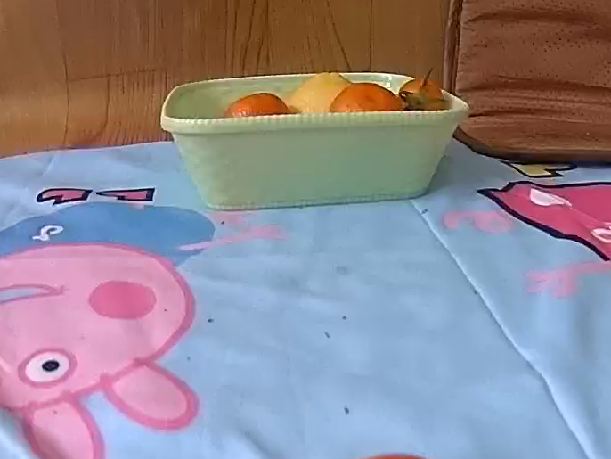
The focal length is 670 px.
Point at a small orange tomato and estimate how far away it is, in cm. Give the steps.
Position in the image: (362, 96)
Opposite edges: (334, 98), (398, 96)
Apparent size = √((398 - 334)² + (98 - 96)²) = 64 px
Physical size ≈ 3.4 cm
Depth = focal length × physical size / apparent size = 670 × 3.4 / 64 = 35.6 cm
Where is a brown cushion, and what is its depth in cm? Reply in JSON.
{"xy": [609, 32], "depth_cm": 55.6}
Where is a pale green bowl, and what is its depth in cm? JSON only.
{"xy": [273, 160], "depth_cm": 33.4}
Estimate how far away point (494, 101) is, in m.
0.561
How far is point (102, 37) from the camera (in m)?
0.475
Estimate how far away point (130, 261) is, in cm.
29.4
